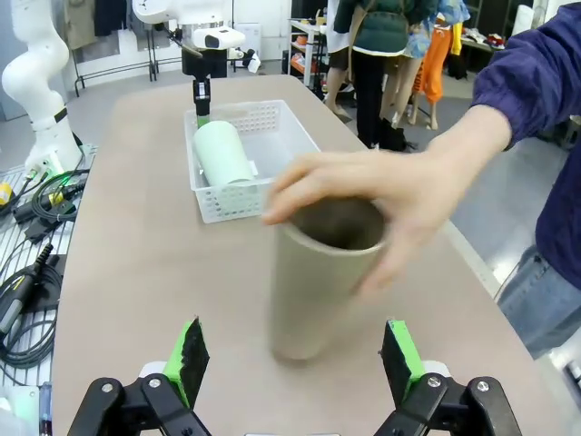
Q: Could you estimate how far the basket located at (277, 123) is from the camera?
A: Approximately 27.4 inches.
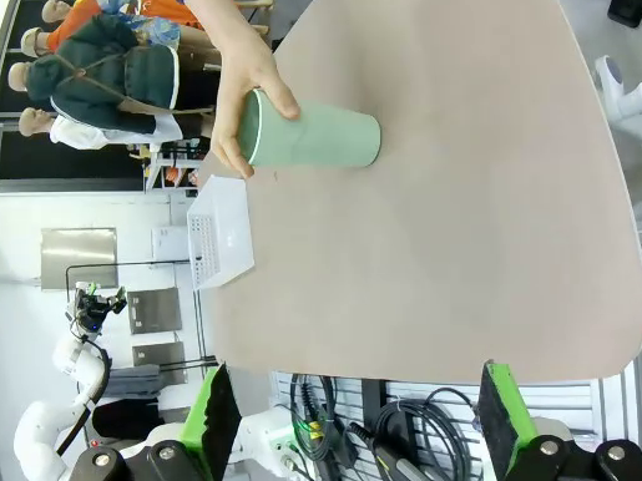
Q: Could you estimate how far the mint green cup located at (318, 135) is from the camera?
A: Approximately 18.9 inches.
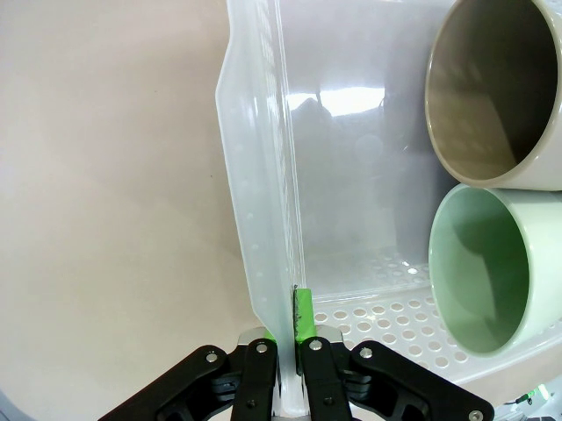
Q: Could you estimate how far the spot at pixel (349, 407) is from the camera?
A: Approximately 2.8 inches.
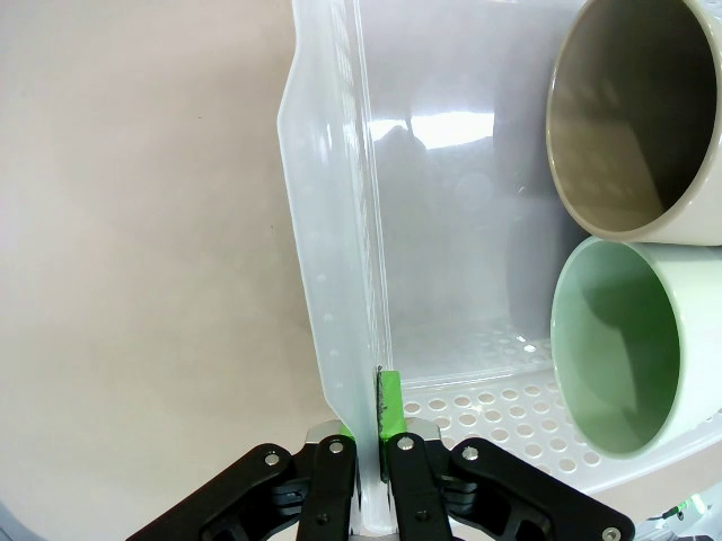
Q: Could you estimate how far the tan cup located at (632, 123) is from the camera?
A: Approximately 5.9 inches.
